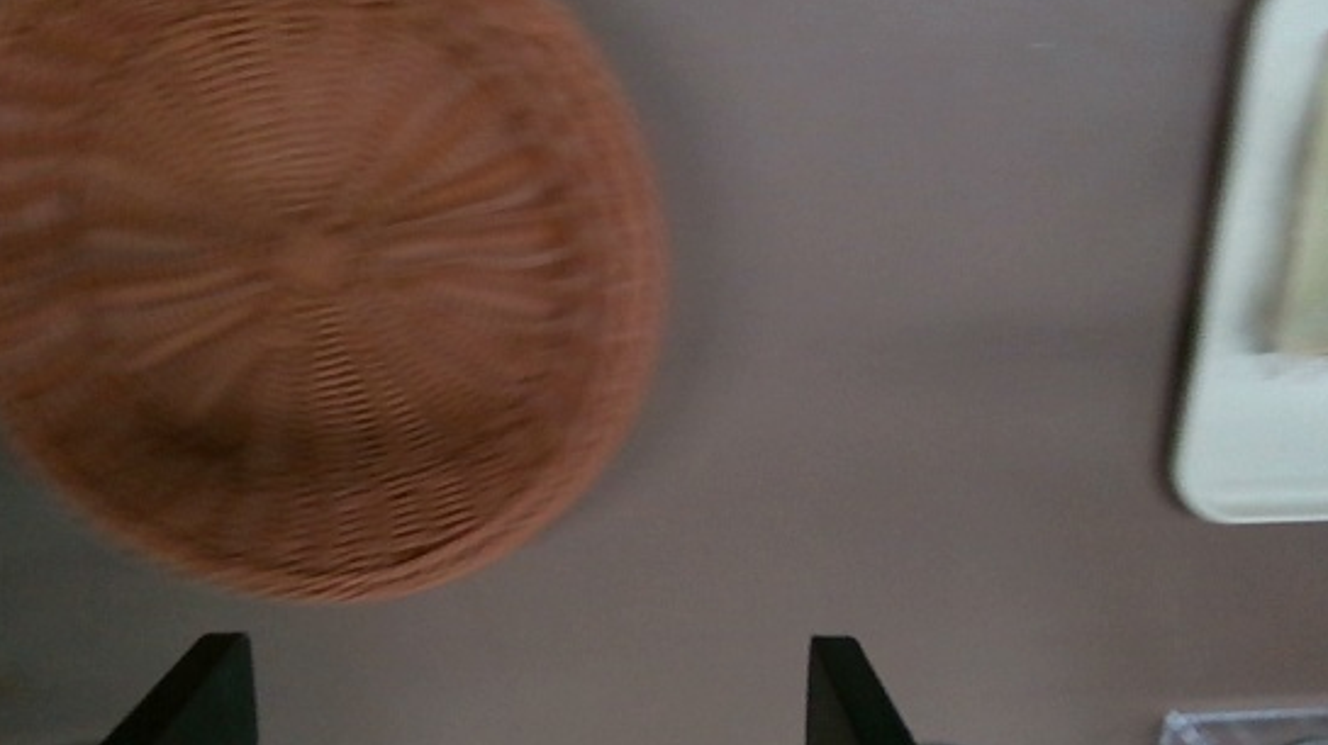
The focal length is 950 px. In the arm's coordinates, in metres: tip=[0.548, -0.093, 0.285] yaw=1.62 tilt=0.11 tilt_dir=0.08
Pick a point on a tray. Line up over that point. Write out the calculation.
Tray: at (1258, 446)
Where the gripper would land: (573, 307)
Gap right in the picture ≈ 0.331 m
Gap up in the picture ≈ -0.081 m
Picture right, in the arm's axes = (cos(yaw), sin(yaw)) = (cos(1.62), sin(1.62)) = (-0.049, 0.999)
Picture up, in the arm's axes = (-sin(yaw), cos(yaw)) = (-0.999, -0.049)
Move = gap right · picture right + gap up · picture up = 0.331 · (-0.049, 0.999) + (-0.081) · (-0.999, -0.049) = (0.065, 0.335) m
Target = tip + move = (0.548, -0.093) + (0.065, 0.335) = (0.613, 0.242) m
Length of the move = √(0.065² + 0.335²) = 0.341 m
Lined up to begin with (within 0.02 m)? 0.341 ≥ 0.02, so no
